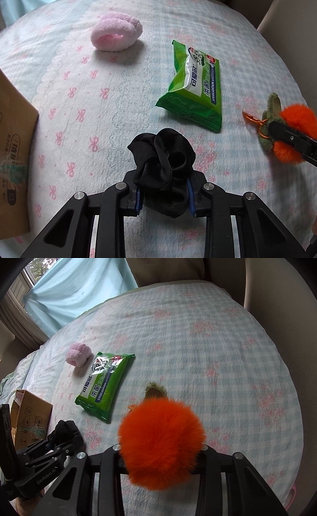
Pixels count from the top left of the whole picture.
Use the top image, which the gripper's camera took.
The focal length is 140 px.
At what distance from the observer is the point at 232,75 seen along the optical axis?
0.601 feet

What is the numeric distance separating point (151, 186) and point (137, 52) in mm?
179

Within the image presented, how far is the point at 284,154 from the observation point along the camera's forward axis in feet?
0.337

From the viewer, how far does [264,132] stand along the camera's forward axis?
0.432 ft

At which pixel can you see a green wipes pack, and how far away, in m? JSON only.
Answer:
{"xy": [194, 87], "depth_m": 0.131}

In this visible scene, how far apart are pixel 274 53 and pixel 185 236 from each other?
18.13 inches

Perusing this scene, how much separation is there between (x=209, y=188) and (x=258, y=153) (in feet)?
0.382

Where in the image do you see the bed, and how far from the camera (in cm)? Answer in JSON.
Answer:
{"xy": [119, 112], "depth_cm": 14.7}

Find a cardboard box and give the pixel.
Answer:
[4, 149]

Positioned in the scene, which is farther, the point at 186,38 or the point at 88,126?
the point at 186,38

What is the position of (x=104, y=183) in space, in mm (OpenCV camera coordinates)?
(-51, 52, 119)

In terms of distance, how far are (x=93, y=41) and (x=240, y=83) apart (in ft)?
0.755

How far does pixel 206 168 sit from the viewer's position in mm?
132

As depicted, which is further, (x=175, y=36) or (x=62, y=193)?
(x=175, y=36)

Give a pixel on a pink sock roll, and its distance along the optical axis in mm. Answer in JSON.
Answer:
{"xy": [116, 34], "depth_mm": 147}

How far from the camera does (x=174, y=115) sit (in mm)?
150

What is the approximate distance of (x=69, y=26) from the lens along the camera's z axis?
20.3 cm

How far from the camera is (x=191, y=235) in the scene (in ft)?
0.346

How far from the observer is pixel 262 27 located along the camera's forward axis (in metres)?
0.401

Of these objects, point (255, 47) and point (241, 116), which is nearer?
point (241, 116)

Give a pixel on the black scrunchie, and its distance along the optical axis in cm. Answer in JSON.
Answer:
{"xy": [164, 167], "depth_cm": 8.1}

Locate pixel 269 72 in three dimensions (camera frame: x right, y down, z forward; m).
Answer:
(0.229, -0.116, 0.205)
